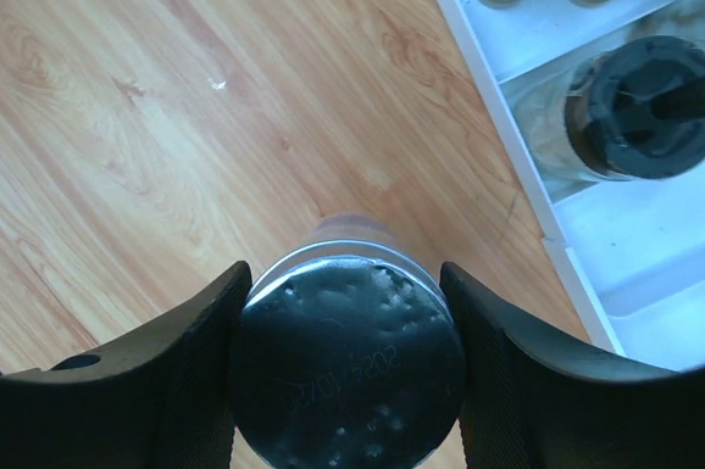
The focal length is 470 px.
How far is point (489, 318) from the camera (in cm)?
9.5
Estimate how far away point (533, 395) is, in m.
0.069
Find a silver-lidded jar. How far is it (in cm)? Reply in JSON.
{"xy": [347, 357], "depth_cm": 10.4}
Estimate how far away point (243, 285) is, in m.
0.123
